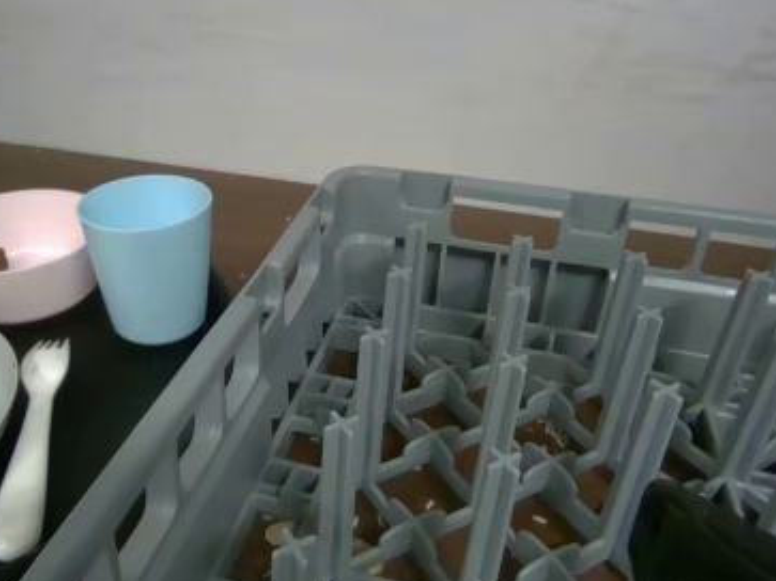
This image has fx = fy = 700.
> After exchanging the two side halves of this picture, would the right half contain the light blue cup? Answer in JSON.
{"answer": "yes"}
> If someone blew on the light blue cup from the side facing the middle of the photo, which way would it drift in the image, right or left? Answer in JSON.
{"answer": "left"}
